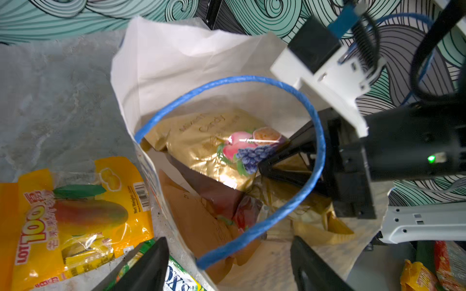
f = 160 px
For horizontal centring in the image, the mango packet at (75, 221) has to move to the right.
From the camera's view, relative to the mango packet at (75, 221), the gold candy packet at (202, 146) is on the right.
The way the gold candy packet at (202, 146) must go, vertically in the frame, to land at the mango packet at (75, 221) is down.
